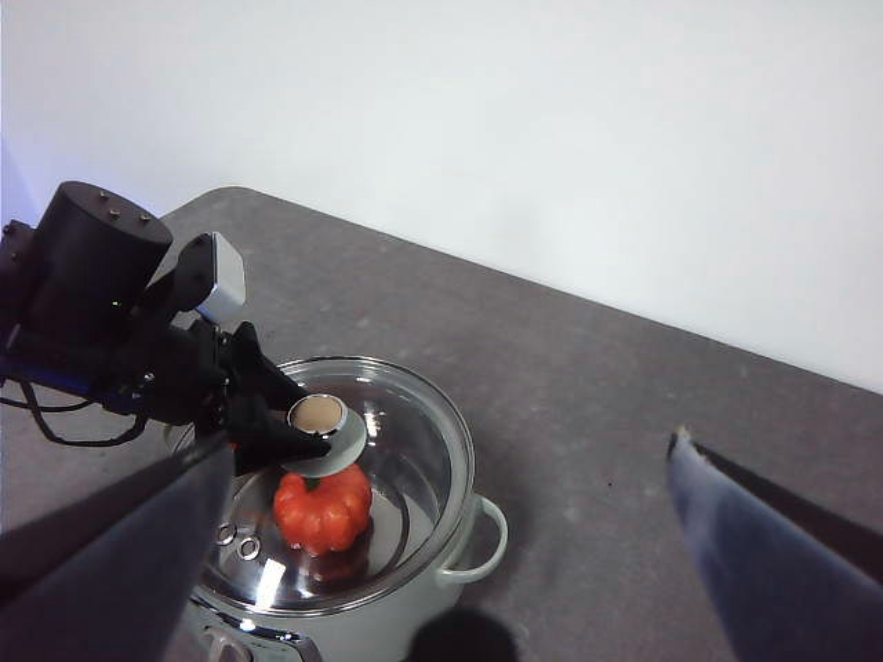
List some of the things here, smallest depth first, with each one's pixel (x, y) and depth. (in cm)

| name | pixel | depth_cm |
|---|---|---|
| white electric pot | [257, 597] | 41.2 |
| red tomato | [327, 516] | 49.3 |

